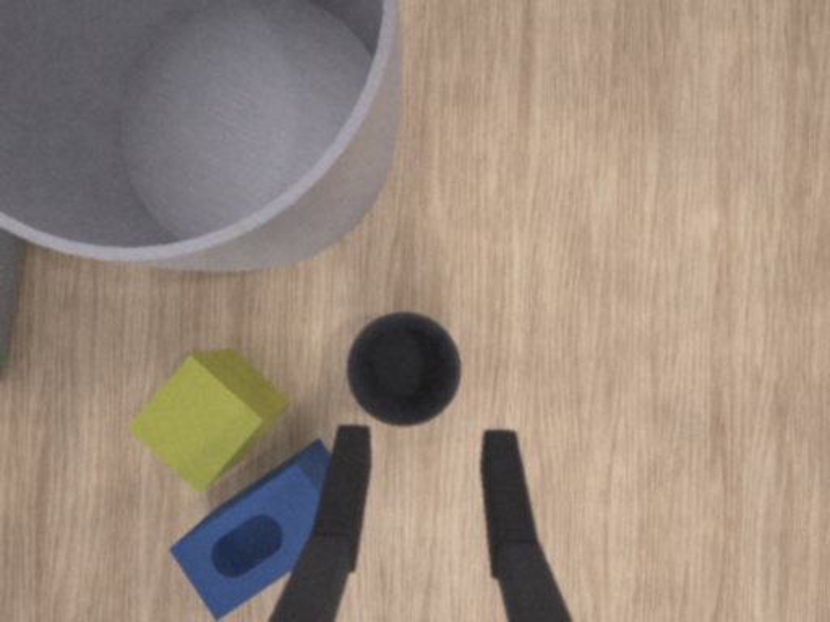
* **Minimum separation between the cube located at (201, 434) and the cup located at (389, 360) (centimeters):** 3.7 cm
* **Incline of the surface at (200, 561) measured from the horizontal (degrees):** 0 deg
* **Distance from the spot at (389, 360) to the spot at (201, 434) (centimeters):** 8.8 cm
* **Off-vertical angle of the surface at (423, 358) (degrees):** 90 deg
